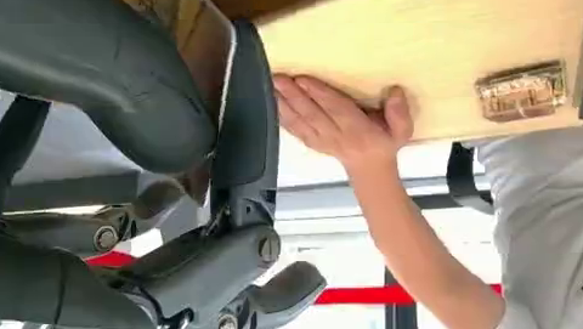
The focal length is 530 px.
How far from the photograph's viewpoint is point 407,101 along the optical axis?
0.531 metres

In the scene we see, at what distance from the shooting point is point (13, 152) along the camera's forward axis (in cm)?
172.1

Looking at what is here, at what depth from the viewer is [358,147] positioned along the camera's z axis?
20.88 inches

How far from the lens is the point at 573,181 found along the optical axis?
862mm

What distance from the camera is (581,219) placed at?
2.749ft

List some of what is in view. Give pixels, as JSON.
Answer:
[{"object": "thin card", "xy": [169, 12]}]

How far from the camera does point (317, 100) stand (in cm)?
48.9

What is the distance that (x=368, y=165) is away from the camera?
1.810ft
